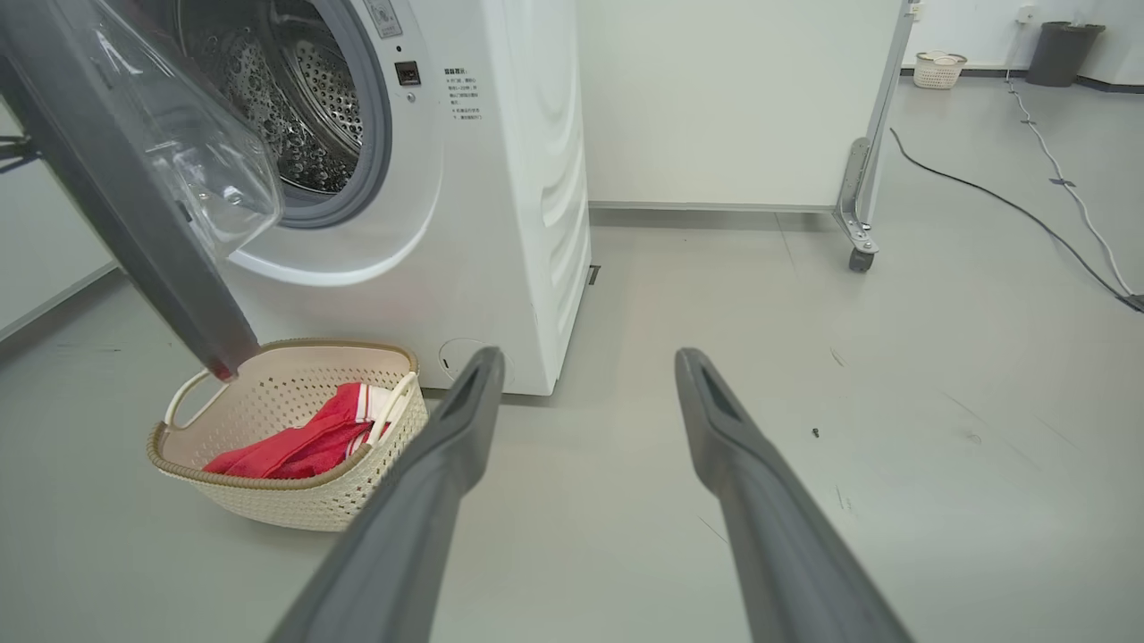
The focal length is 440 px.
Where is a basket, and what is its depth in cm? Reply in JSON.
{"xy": [291, 376], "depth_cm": 64.0}
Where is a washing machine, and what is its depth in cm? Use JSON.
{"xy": [407, 96], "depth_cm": 43.2}
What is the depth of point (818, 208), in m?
0.969
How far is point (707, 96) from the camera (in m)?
0.869
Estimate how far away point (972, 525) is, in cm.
47.9
